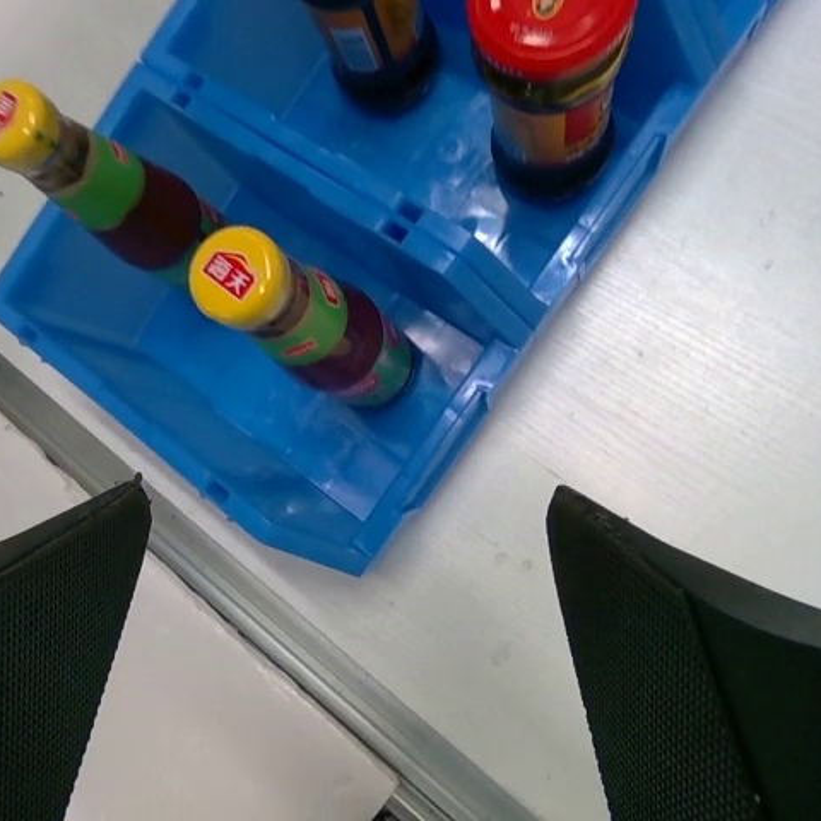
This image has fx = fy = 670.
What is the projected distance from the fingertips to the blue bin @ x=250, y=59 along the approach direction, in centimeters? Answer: 32 centimeters
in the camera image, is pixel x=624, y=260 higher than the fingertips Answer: Yes
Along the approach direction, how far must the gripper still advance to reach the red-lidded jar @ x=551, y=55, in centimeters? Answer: 19 centimeters
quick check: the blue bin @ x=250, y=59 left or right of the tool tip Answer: Left
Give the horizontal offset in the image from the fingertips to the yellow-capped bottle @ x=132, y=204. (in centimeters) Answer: Left by 11 centimeters
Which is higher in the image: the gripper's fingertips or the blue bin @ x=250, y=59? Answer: The blue bin @ x=250, y=59
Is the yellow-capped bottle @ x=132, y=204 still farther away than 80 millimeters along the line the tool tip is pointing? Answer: Yes
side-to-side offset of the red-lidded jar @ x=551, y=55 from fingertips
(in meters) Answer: Right by 0.07 meters
